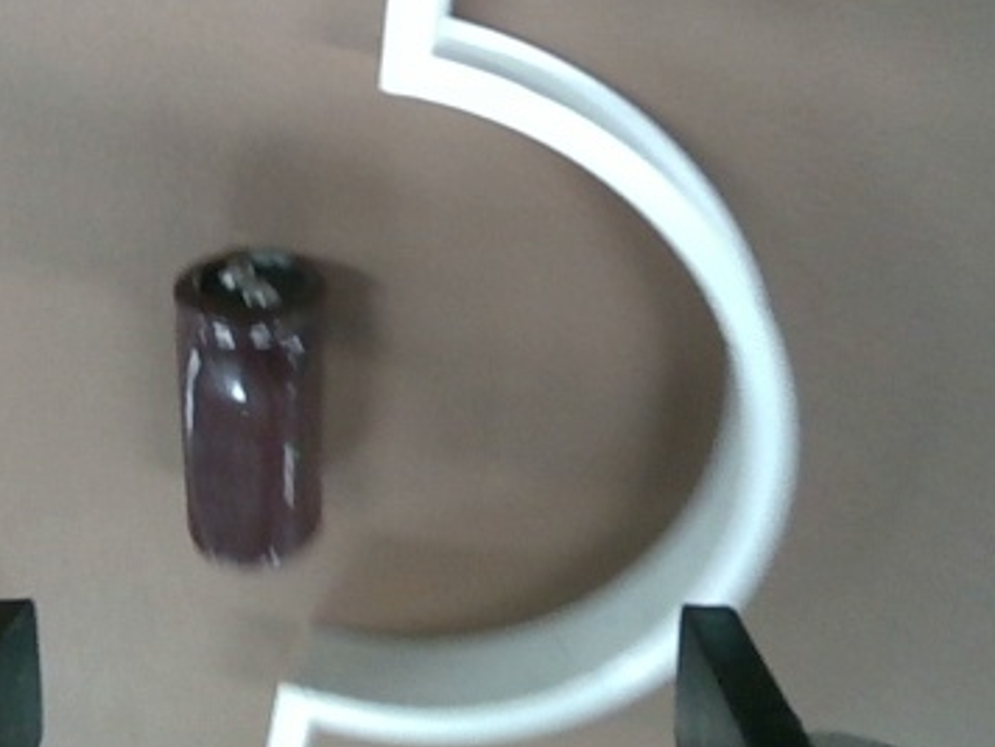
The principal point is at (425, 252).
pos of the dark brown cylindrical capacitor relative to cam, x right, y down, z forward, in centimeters (-3.5, 1.0, 21.0)
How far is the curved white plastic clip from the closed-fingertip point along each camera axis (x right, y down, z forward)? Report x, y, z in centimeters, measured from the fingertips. (4.0, 3.2, 7.8)
